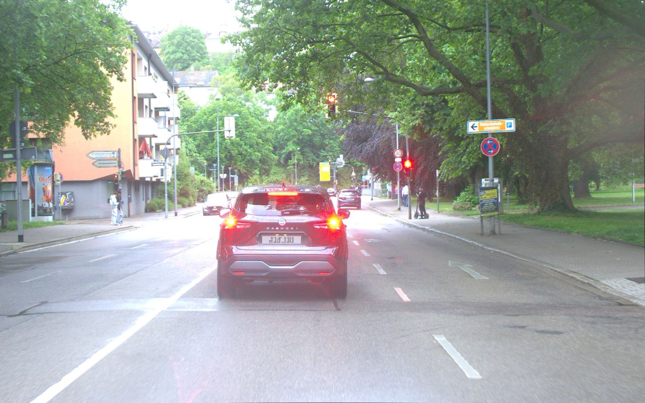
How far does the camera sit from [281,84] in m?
48.7

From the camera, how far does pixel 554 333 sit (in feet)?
42.4

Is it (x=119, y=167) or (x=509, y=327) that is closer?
(x=509, y=327)

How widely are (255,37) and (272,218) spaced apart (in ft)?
103

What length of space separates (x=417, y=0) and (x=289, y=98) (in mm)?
6881

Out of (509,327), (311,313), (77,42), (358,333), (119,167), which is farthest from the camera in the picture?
(119,167)

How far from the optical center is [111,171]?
71.1m

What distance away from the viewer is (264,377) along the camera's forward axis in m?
9.33

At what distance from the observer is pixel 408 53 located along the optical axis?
5466 cm

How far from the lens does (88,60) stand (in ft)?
138

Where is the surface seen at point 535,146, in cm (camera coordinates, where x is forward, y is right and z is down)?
(4652, 871, -202)

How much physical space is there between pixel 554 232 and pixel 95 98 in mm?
17587

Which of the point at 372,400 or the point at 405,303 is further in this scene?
the point at 405,303

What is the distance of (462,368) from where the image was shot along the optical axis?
32.7 ft

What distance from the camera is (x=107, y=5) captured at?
4364 cm

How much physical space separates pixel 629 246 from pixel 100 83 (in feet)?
77.6

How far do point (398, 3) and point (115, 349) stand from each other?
33949mm

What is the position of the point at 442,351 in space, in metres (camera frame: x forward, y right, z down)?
(11.21, 1.19, 1.49)

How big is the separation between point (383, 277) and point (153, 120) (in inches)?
2284

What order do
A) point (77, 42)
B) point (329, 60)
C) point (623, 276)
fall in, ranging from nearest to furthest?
point (623, 276) < point (77, 42) < point (329, 60)

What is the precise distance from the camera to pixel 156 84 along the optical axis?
252 ft

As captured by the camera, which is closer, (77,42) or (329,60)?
(77,42)

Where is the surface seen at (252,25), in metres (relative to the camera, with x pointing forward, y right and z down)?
(45.76, -2.72, -6.80)
